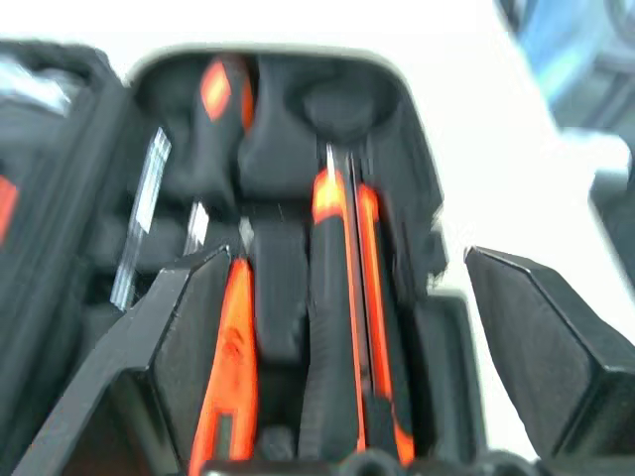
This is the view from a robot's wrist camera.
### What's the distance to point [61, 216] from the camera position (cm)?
14.7 cm from the camera.

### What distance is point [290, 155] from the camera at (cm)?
Point [290, 155] sits about 17.4 cm away.

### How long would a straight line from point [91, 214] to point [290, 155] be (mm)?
The distance is about 85 mm.

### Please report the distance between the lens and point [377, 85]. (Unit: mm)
200 mm.

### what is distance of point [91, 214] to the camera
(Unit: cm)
The camera is 15.3 cm from point [91, 214].

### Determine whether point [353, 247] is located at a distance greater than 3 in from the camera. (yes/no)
Yes

